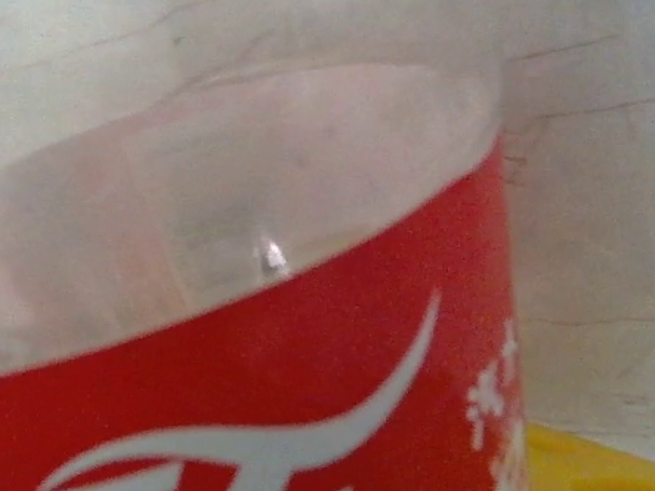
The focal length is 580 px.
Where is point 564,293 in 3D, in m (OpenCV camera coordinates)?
(0.034, 0.007, 0.086)

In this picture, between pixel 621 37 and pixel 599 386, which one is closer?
pixel 621 37

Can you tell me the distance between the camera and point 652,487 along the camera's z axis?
0.069 metres

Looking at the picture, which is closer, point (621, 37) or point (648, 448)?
point (621, 37)

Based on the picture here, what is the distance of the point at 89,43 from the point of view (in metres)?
0.087

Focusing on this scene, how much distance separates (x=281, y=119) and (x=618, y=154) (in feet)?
0.148

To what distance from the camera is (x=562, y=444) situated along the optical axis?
80 millimetres

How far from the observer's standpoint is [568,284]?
0.280ft

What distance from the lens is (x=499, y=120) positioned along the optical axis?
7.7 cm

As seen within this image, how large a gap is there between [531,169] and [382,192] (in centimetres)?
2.0

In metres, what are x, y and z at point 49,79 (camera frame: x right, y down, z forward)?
(-0.046, -0.027, 0.093)

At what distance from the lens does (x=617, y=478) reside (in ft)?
0.235

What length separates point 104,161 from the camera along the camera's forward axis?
0.314 ft

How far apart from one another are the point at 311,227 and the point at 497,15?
0.127 ft

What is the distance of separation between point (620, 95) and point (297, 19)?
0.042 meters

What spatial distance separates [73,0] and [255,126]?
1.33 inches

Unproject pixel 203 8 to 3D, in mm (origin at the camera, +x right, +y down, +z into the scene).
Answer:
(-18, -33, 80)

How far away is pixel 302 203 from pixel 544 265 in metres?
0.036

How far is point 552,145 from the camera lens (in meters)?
0.077

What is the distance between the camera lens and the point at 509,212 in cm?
8.2
